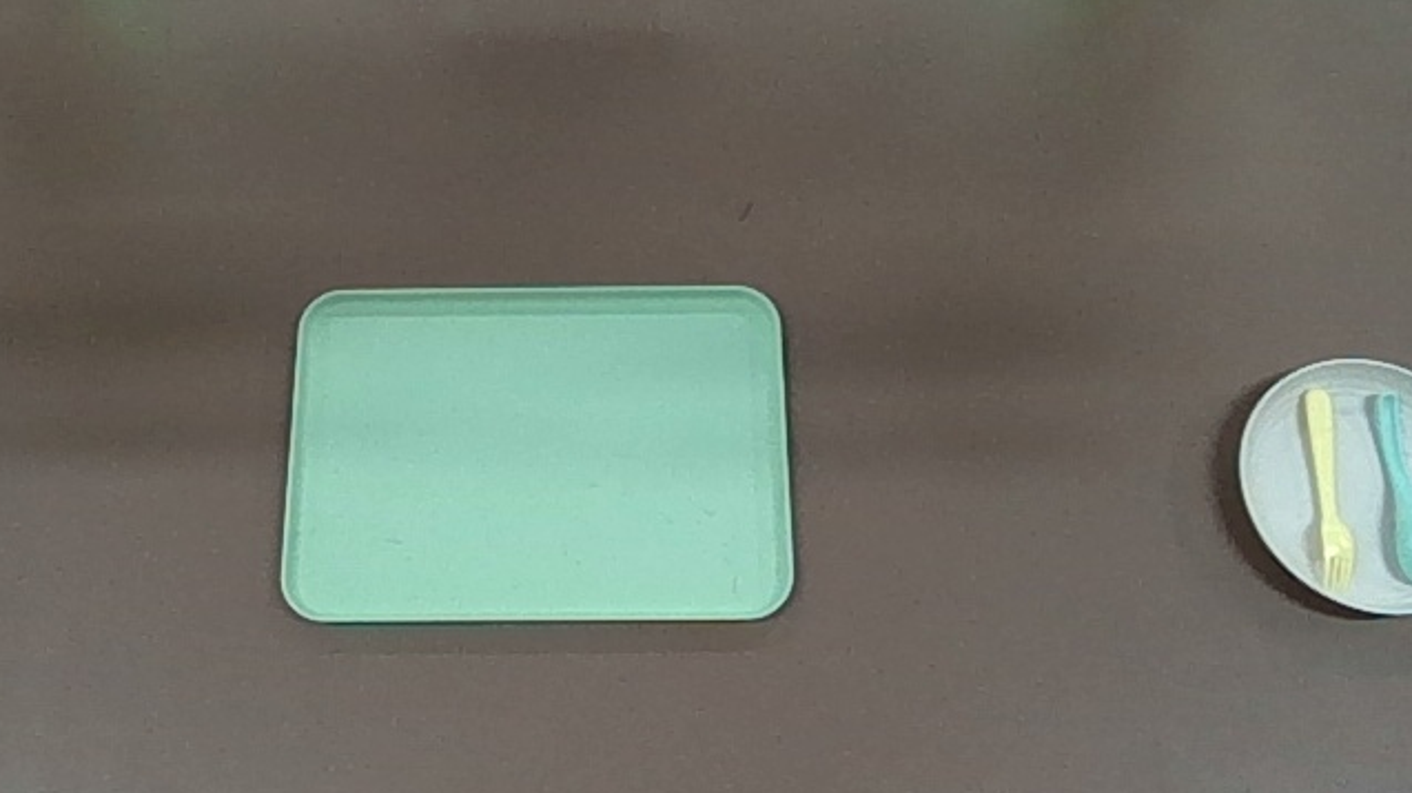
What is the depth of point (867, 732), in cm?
105.5
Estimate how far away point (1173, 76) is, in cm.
124.5
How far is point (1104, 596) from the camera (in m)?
1.085
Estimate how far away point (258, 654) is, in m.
1.084
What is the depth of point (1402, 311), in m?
1.161
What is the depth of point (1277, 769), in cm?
103.9
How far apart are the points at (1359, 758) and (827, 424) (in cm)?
44.3
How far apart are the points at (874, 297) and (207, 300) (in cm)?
54.0
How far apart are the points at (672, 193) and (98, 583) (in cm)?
55.0
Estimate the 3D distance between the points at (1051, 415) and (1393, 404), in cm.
25.6
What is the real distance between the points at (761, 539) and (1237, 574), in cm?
35.4
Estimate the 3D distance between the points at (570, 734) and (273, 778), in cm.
21.6
